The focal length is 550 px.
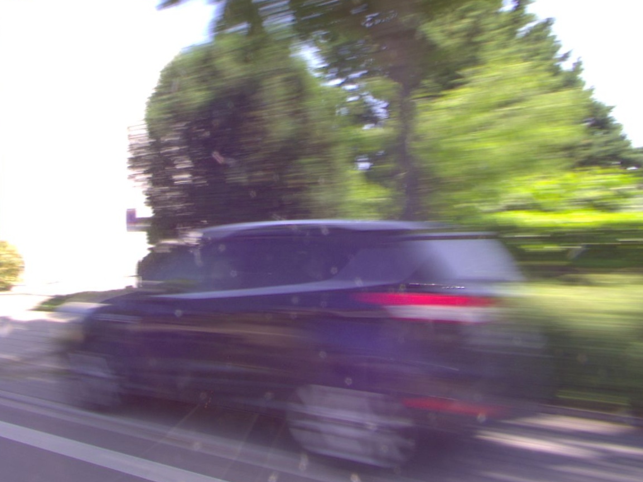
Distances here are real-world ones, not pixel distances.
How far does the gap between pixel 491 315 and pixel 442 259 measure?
19.9 inches

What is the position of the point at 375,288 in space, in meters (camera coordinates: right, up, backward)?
(0.35, -0.31, -3.72)

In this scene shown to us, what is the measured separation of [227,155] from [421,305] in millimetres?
8776

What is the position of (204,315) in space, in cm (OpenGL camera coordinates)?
(-94, -57, -434)

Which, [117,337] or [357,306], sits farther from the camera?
[117,337]

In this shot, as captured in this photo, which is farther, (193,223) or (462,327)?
(193,223)

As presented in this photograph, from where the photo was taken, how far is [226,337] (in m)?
4.19

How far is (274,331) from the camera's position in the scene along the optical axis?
4040 mm

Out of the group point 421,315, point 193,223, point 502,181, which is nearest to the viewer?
point 421,315

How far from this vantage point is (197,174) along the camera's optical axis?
11887 mm

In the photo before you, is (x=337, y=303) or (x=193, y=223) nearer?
(x=337, y=303)

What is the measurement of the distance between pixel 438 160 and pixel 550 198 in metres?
3.90

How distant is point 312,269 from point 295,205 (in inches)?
323

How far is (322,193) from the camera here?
12705 mm

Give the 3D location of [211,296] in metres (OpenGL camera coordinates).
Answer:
(-0.90, -0.43, -4.40)

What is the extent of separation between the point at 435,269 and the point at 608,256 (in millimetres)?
7121

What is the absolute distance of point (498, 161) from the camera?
378 inches

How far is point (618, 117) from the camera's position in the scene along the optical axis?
39.9 metres

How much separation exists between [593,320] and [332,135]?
27.6 ft

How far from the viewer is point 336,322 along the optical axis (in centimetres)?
386

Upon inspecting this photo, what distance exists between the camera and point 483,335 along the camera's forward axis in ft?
11.9

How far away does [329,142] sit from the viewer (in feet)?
43.2

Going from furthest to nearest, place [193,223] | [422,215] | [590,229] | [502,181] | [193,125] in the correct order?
[193,223], [193,125], [502,181], [590,229], [422,215]
